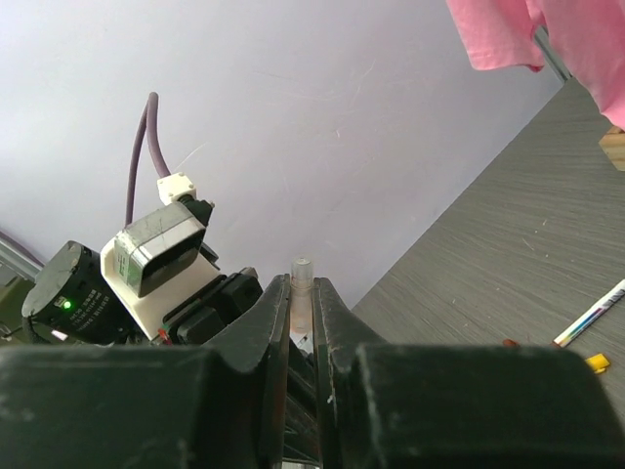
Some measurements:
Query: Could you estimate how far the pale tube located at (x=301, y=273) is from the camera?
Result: 5.4 inches.
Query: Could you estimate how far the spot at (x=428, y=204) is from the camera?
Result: 32.5 inches.
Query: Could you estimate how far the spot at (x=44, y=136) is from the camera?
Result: 27.0 inches.
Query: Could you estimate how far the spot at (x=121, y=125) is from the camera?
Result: 27.6 inches.
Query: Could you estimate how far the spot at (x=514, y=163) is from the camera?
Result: 27.3 inches.
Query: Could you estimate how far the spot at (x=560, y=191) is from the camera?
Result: 21.7 inches.
